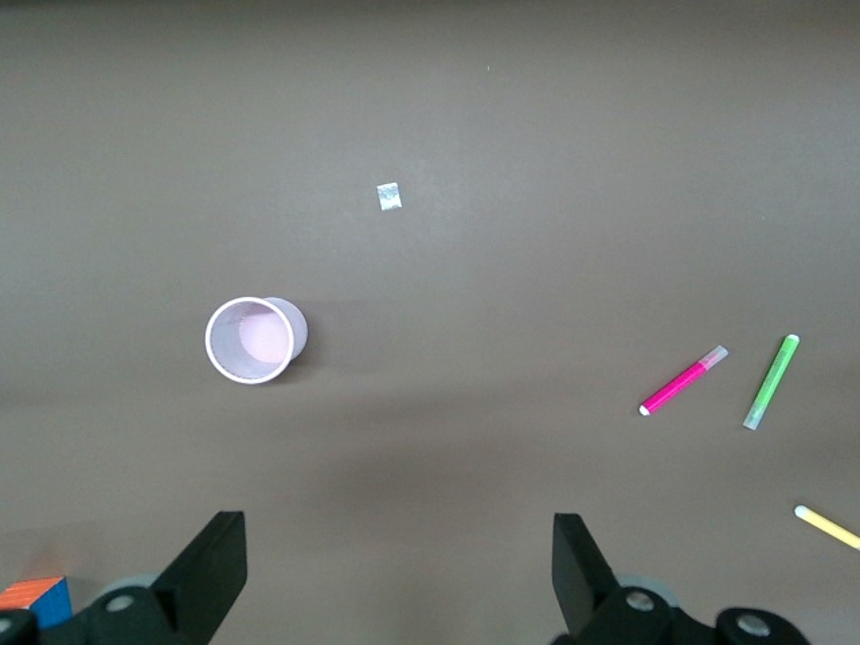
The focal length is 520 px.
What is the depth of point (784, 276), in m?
0.656
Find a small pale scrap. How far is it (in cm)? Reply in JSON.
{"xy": [390, 194], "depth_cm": 62.0}
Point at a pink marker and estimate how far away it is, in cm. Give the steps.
Position in the image: (691, 375)
Edge pixels: (641, 412), (724, 349)
Size in pixels = √((724 - 641)² + (412 - 349)²) = 104 px
True size ≈ 13.4 cm
Depth = focal length × true size / size in pixels = 520 × 13.4 / 104 = 67.0 cm
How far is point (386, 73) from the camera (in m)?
0.605
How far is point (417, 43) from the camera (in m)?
0.603
